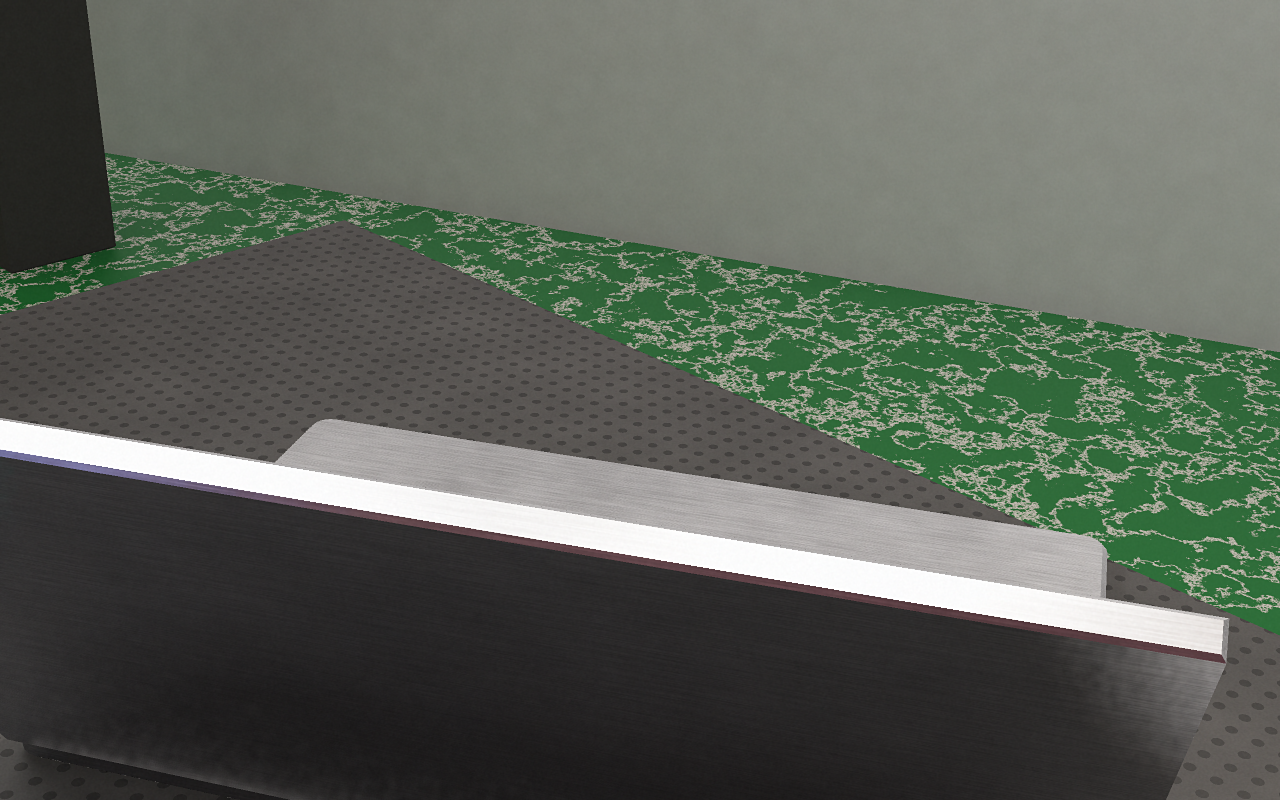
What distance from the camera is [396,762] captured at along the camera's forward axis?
1.369 ft

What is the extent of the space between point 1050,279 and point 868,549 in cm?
230.8

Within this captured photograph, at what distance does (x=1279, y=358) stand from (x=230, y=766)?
8.251 feet

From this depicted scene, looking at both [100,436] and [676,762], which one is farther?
[676,762]

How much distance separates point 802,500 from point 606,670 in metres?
0.31

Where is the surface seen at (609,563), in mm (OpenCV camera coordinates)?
(-5, 28, 286)

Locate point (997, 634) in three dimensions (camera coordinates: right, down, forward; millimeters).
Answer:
(59, 39, 272)

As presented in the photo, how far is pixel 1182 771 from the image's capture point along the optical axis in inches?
19.96

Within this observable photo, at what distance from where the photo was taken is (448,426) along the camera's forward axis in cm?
70.0

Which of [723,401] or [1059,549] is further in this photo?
[723,401]

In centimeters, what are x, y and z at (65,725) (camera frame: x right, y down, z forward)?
(-16.2, 9.2, 46.5)

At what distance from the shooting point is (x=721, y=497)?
62.7cm

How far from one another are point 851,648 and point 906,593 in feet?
0.07

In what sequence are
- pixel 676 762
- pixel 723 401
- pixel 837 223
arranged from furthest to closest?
pixel 837 223 > pixel 723 401 > pixel 676 762

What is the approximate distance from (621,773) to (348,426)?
321mm

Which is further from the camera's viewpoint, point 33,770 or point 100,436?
point 33,770

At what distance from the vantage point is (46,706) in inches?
17.84

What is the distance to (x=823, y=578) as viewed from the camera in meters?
0.28

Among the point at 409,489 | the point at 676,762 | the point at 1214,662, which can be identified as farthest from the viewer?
the point at 676,762

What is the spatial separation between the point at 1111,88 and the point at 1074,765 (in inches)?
97.97

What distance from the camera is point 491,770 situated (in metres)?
0.40

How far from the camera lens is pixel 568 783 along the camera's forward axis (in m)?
0.40

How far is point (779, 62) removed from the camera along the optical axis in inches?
111.45
